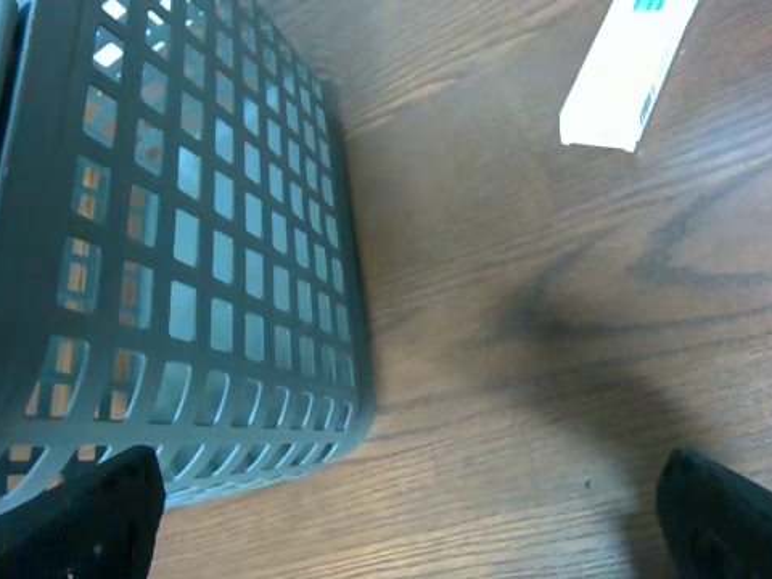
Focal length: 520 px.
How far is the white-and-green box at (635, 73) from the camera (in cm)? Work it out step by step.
Actual span ~ 5.3 cm
Edge pixels: (588, 54), (662, 85)
Apparent span = sqrt((662 - 588)**2 + (85 - 54)**2) = 80 px
Depth = focal length * actual span / apparent span = 520 * 5.3 / 80 = 34.5 cm
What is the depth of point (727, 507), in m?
0.074
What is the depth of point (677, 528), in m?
0.088
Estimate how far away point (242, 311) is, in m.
0.247
